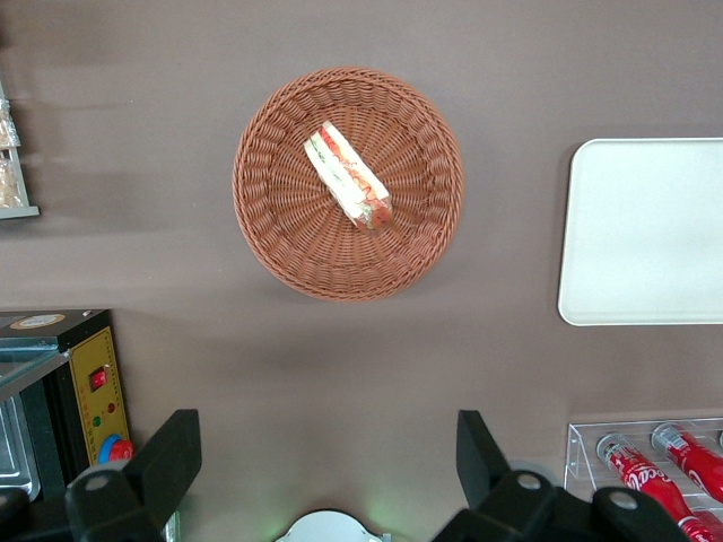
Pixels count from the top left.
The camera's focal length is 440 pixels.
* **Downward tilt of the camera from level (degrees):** 78
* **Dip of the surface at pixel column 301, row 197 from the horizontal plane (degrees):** 1
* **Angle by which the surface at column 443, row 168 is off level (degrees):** 61
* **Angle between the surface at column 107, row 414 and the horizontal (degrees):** 89
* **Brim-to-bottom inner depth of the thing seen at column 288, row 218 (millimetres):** 44
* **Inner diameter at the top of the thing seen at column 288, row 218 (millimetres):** 275
